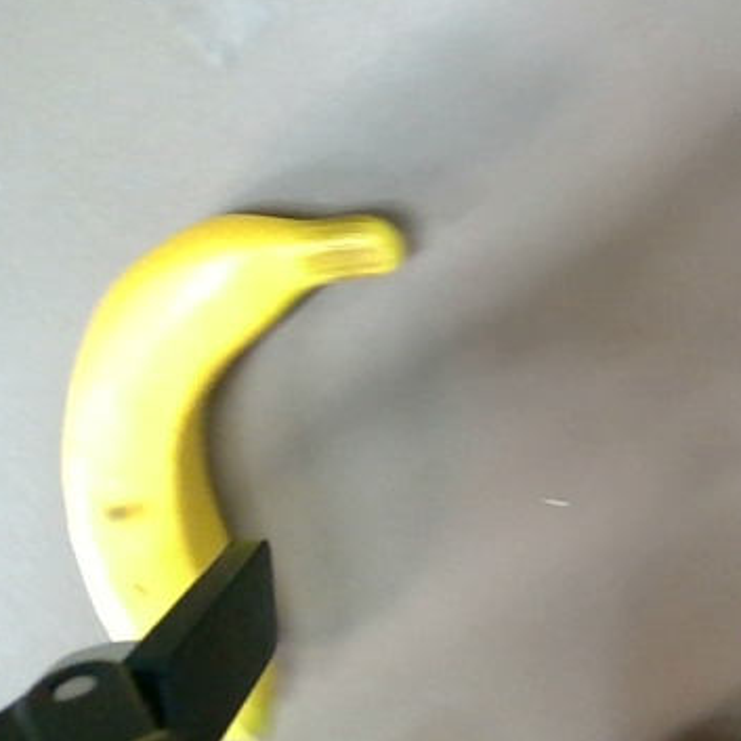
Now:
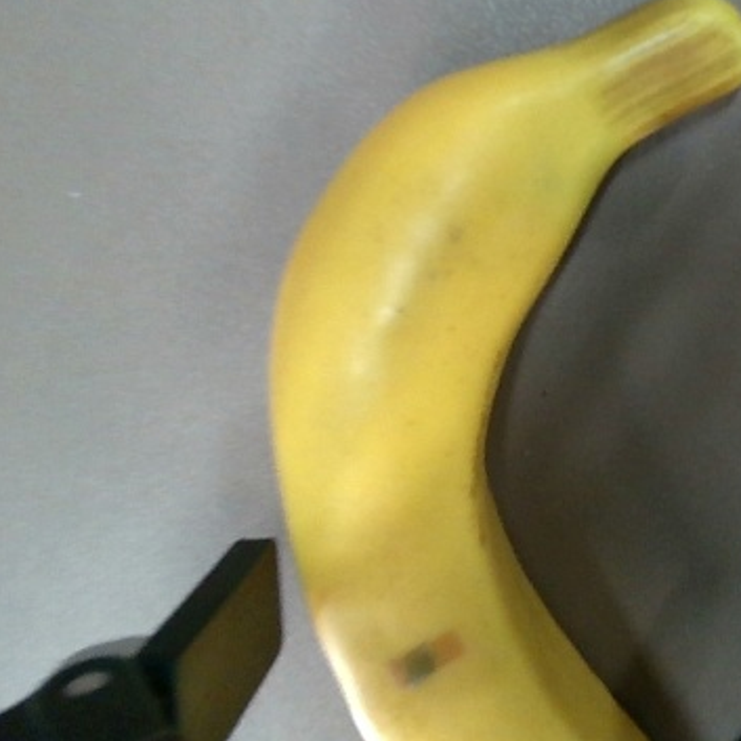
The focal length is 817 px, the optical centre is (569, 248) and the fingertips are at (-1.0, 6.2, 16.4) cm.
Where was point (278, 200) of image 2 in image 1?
[129, 232]
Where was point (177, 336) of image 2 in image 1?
[40, 285]
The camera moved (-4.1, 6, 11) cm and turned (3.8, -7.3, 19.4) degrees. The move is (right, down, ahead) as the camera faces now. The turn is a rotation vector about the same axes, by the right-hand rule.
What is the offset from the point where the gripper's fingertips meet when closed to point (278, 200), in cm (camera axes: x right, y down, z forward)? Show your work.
Match in image 1: (129, 232)
Lens distortion: small
Corrected for the turn = (129, 232) rotated by (-3.8, 7.3, -19.4) degrees = (278, 408)
Shift in y = 408 - 200 = 208 px
Pixels from centre = 408 - 248 = 160 px
Depth = (focal length * move down - pixels from centre * move ahead) / shift = (817 * 6 - 160 * 11) / 208 = (4902 - 1760) / 208 = 3142 / 208 = 15.1 cm
Right of the camera = (x - centre x) * depth / focal length = (278 - 569) * 15.1 / 817 = -5.4 cm
Down from the camera = (y - centre y) * depth / focal length = (200 - 248) * 15.1 / 817 = -0.9 cm
Offset = (right, down, depth) - fingertips = (-5.4, -0.9, 15.1) - (-1.0, 6.2, 16.4) = (-4.4, -7.1, -1.3) cm
Between the fingers? no
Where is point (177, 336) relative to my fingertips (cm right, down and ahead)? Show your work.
Match in image 1: (40, 285)
Lens distortion: small
Corrected for the turn = (40, 285) rotated by (-3.8, 7.3, -19.4) degrees = (218, 482)
Shift in y = 482 - 336 = 146 px
Pixels from centre = 482 - 248 = 234 px
Depth = (focal length * move down - pixels from centre * move ahead) / shift = (817 * 6 - 234 * 11) / 146 = (4902 - 2574) / 146 = 2328 / 146 = 15.9 cm
Right of the camera = (x - centre x) * depth / focal length = (177 - 569) * 15.9 / 817 = -7.6 cm
Down from the camera = (y - centre y) * depth / focal length = (336 - 248) * 15.9 / 817 = 1.7 cm
Offset = (right, down, depth) - fingertips = (-7.6, 1.7, 15.9) - (-1.0, 6.2, 16.4) = (-6.6, -4.5, -0.5) cm
Between the fingers? no
